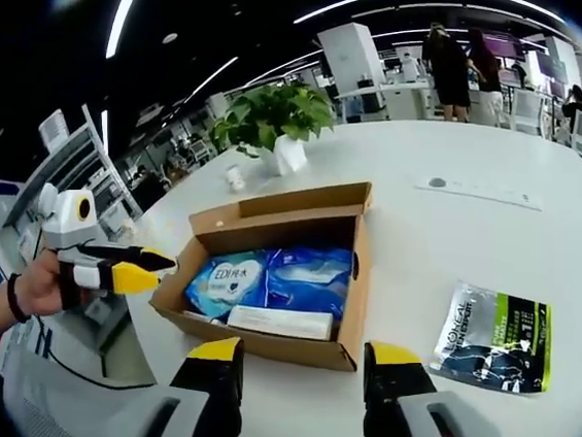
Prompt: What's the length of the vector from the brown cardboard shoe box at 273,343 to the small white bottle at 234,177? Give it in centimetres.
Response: They're about 63.4 centimetres apart.

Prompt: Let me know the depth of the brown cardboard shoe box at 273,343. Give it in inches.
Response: Roughly 6.8 inches.

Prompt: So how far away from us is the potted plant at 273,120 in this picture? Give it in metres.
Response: Estimated at 0.568 metres.

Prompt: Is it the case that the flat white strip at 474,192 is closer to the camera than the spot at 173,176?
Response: yes

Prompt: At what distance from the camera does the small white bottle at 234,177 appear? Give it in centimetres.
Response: Roughly 72.5 centimetres.

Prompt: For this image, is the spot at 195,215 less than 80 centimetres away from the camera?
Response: yes

